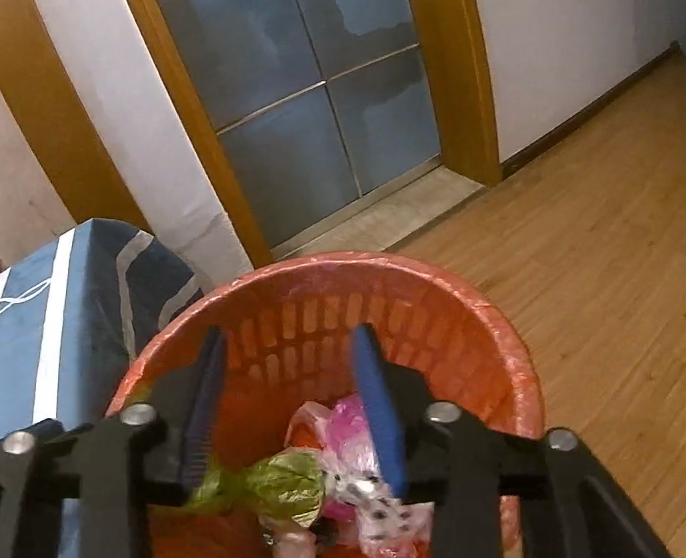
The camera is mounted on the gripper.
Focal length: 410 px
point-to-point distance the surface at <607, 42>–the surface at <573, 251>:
1.4 meters
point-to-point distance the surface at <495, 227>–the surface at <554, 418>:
0.8 meters
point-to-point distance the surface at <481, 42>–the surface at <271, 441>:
1.4 meters
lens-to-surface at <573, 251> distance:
1.2 meters
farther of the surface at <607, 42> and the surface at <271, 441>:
the surface at <607, 42>
